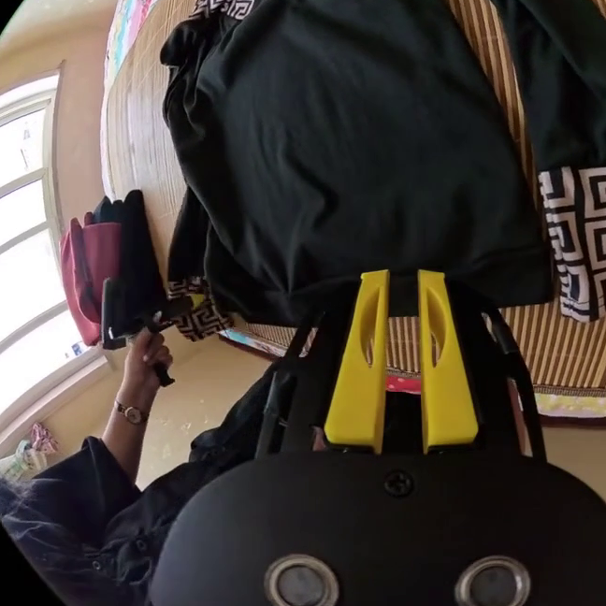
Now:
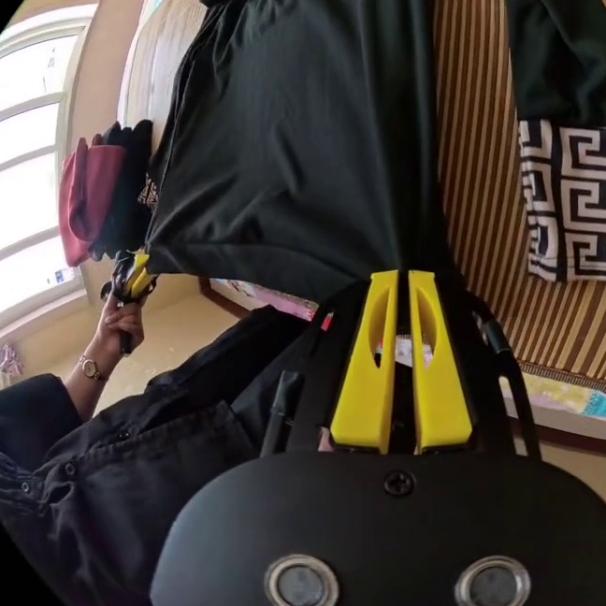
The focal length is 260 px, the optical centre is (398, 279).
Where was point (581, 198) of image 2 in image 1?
[604, 236]
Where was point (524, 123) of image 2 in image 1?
[545, 174]
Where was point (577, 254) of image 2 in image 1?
[605, 291]
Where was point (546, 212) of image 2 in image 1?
[576, 262]
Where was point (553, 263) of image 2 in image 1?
[585, 306]
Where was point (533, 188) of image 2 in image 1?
[561, 239]
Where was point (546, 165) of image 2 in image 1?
[571, 212]
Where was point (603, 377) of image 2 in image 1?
out of view
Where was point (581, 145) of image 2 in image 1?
[601, 184]
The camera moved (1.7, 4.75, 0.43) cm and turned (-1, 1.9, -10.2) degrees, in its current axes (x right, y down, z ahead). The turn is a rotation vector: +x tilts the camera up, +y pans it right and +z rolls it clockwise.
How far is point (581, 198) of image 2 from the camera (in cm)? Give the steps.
Match in image 1: (604, 236)
Lens distortion: too large to triangulate
Estimated depth ~ 14.3 cm
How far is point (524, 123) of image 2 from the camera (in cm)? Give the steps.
Match in image 1: (545, 174)
Lens distortion: too large to triangulate
Estimated depth ~ 13.6 cm
